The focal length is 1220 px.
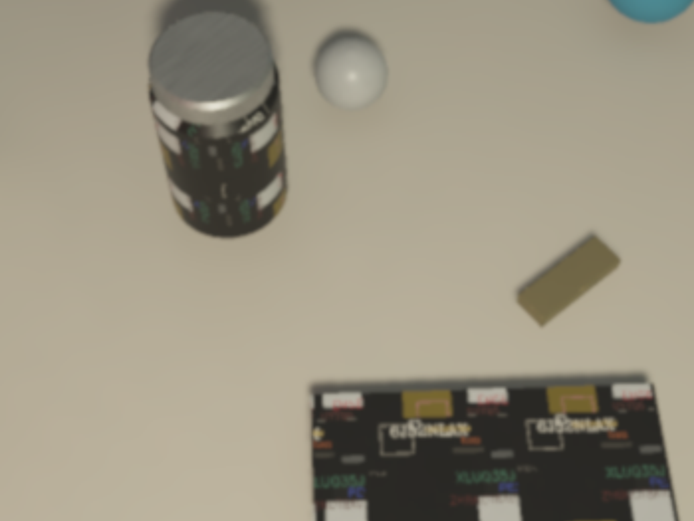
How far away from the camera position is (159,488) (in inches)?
22.13

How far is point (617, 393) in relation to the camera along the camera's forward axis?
0.563m

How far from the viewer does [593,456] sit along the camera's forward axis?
54.9cm

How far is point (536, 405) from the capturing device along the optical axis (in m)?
0.561

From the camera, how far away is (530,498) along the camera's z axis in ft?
1.772
